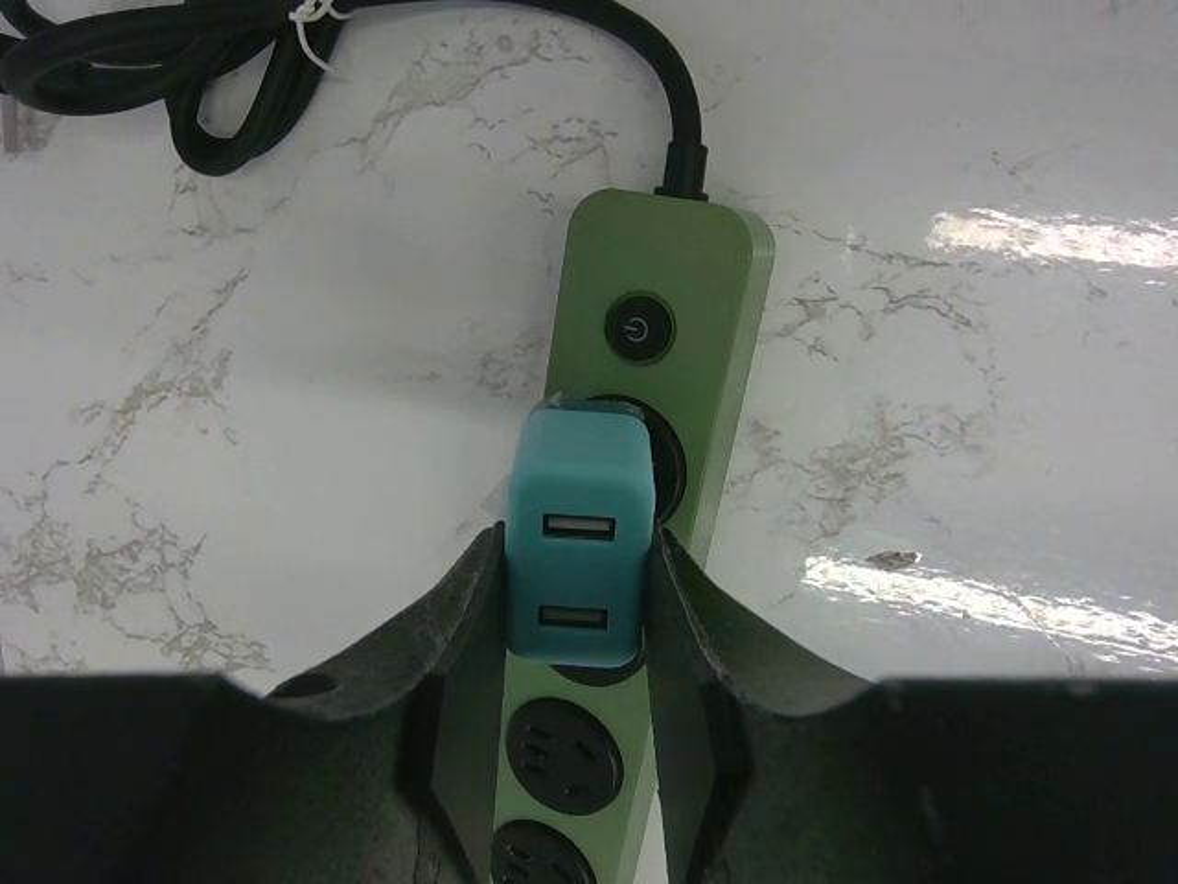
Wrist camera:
[request] How far would I have to move to get from the power strip at (x=709, y=314) to the adapter at (x=580, y=553) in a straight line?
[reply] The distance is about 6.4 cm.
[request] The adapter: how wide?
[reply] My estimate is 2.5 cm.
[request] Okay, and how long is the adapter?
[reply] Around 5.0 cm long.
